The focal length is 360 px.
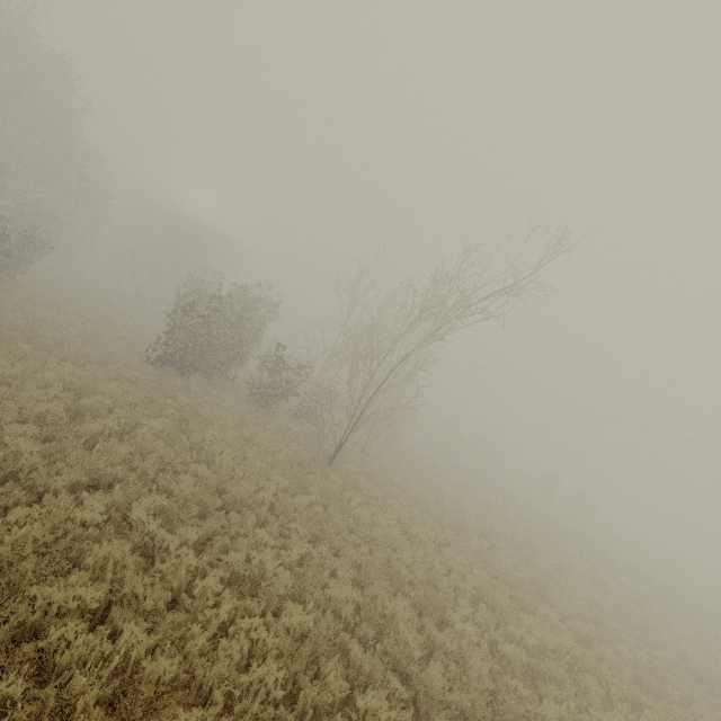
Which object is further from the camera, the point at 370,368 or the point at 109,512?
the point at 370,368

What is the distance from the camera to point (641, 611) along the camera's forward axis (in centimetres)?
1466

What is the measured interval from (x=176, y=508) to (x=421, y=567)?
21.8 feet

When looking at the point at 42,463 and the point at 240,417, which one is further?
the point at 240,417

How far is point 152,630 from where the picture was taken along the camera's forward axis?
206 inches

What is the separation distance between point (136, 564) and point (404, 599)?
221 inches

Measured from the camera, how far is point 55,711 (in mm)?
3613

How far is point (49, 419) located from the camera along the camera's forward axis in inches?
347

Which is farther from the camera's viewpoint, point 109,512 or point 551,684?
point 551,684

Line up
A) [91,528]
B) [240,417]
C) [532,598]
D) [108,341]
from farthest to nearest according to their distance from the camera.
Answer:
[108,341]
[240,417]
[532,598]
[91,528]

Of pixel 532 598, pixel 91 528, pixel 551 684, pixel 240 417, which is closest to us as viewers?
pixel 91 528

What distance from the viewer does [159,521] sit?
6.84m

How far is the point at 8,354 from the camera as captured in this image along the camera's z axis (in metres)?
11.5

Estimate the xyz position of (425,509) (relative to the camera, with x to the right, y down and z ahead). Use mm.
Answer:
(2940, 6774, 16359)

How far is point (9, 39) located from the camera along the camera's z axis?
22891 millimetres

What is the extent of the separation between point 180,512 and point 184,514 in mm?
86

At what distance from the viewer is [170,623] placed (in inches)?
198

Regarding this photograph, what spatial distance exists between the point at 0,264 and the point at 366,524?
23931mm

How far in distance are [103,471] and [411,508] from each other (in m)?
11.0

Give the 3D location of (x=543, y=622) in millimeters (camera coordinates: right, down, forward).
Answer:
(5340, 7640, 10516)
